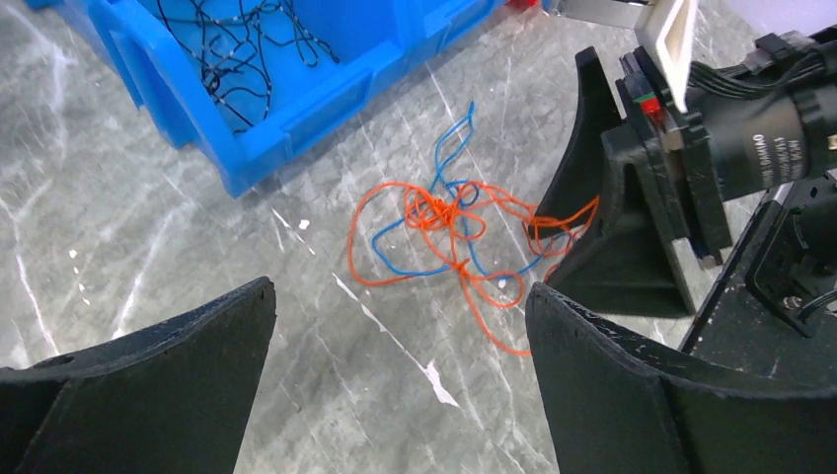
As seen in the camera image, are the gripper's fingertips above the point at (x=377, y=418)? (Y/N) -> Y.
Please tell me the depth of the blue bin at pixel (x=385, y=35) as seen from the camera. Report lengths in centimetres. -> 28.1cm.
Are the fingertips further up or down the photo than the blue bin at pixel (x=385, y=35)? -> Down.
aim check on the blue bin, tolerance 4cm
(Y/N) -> Y.
